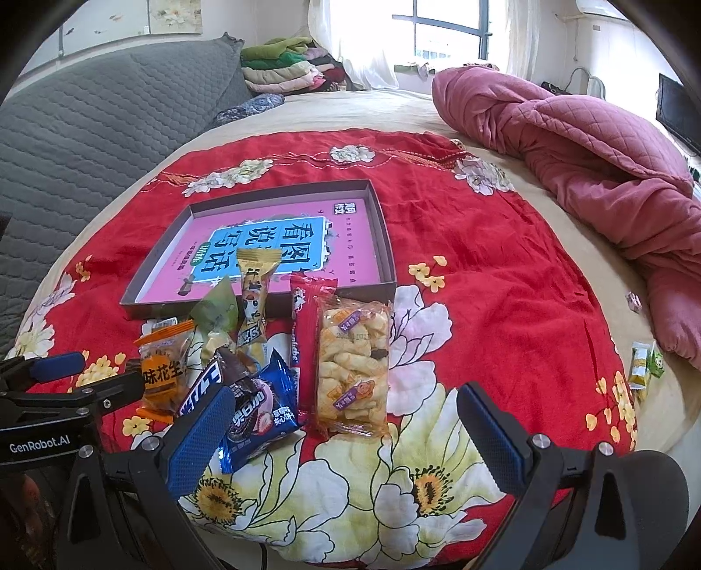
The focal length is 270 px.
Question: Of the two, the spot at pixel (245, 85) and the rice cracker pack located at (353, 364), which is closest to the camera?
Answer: The rice cracker pack located at (353, 364).

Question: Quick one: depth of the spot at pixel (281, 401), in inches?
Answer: 6.4 in.

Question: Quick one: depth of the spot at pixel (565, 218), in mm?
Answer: 381 mm.

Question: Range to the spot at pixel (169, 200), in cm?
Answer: 44.5 cm.

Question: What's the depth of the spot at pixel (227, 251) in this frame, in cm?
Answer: 31.6 cm.

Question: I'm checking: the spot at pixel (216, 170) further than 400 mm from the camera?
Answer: Yes.

